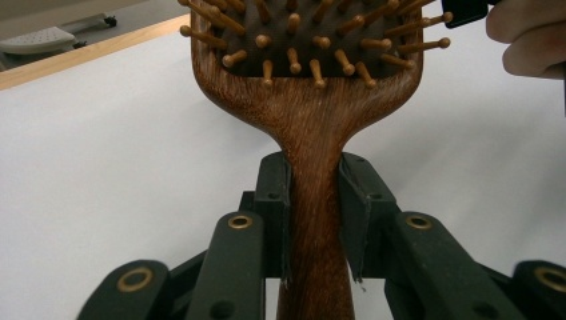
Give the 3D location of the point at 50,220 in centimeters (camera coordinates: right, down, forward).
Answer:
(-16.2, 4.3, 20.0)

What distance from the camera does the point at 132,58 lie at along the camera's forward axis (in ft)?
1.152

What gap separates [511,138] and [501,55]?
151mm

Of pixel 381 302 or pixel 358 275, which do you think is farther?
pixel 381 302

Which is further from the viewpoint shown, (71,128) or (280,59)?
(71,128)

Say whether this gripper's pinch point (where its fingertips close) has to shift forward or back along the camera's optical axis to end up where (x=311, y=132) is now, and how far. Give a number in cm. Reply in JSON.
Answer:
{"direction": "back", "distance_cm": 2.9}

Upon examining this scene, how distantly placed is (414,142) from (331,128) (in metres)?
0.185

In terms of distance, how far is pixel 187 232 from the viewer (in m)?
0.191

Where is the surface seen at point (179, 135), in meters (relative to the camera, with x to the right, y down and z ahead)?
(-0.090, -0.021, 0.255)

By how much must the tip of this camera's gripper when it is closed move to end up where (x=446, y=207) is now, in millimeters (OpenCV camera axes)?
(103, 26, 86)

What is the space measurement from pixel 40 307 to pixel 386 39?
0.218 metres

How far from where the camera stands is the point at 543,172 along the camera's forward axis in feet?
0.709

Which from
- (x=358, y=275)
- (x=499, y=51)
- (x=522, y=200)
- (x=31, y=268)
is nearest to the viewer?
(x=358, y=275)

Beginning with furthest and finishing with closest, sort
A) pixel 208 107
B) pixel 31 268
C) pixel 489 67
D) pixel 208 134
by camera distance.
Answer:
1. pixel 489 67
2. pixel 208 107
3. pixel 208 134
4. pixel 31 268

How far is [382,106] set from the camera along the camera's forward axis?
0.087 metres

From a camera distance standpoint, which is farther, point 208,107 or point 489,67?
point 489,67

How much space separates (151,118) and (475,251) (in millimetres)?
278

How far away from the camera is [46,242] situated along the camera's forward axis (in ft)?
0.620

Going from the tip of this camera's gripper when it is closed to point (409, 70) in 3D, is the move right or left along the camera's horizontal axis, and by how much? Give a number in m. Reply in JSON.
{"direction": "right", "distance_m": 0.027}

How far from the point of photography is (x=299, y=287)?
0.263 ft

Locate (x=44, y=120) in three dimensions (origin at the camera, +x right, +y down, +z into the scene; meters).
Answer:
(-0.227, -0.037, 0.274)

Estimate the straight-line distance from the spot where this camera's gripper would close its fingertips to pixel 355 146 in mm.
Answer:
140

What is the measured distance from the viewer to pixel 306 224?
81mm

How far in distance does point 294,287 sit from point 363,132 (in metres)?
0.194

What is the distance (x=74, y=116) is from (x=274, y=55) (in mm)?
279

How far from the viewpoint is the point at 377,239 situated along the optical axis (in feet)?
0.230

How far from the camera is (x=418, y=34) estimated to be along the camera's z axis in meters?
0.086
